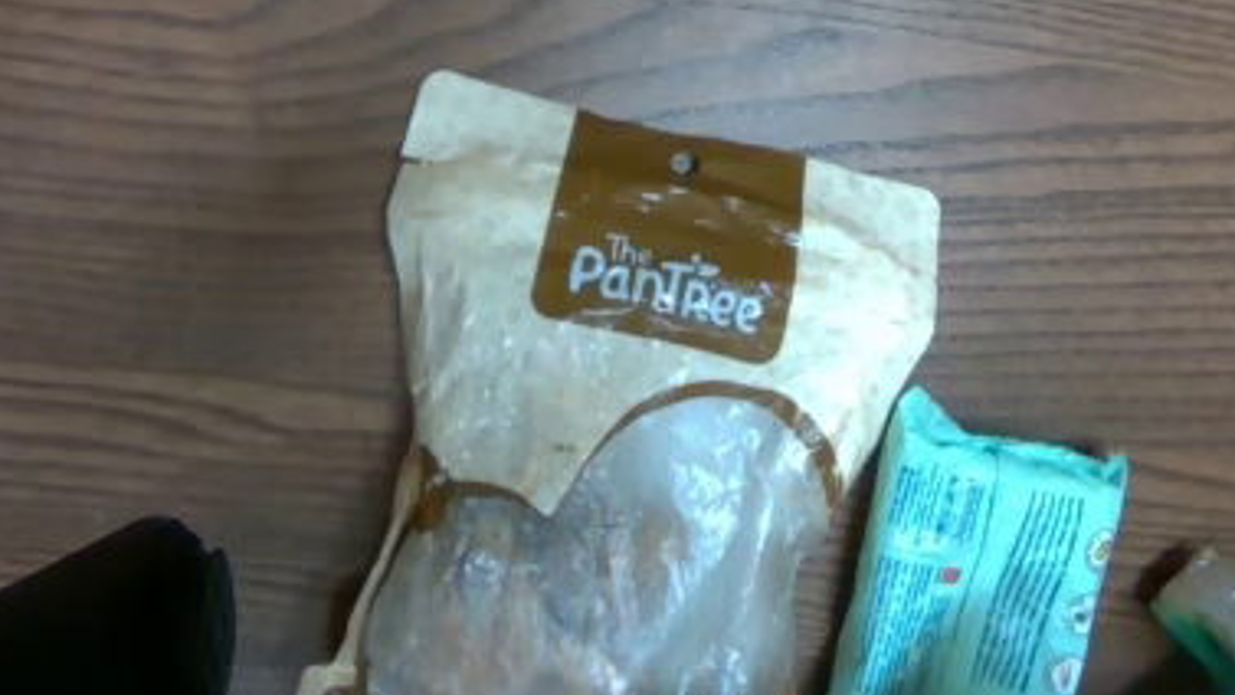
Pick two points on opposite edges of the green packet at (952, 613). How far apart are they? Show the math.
Real size ~ 7.2 cm
Edges: (855, 589), (1087, 648)
Apparent size = sqrt((1087 - 855)**2 + (648 - 589)**2) = 239 px
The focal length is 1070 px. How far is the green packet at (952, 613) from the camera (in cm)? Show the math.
Distance from the camera = focal length * real size / apparent size = 1070 * 7.2 / 239 = 32.2 cm
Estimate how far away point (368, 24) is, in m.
0.300
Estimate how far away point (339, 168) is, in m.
0.299
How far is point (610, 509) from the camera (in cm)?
28.0
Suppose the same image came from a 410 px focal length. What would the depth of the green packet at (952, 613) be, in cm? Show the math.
Distance from the camera = focal length * real size / apparent size = 410 * 7.2 / 239 = 12.4 cm
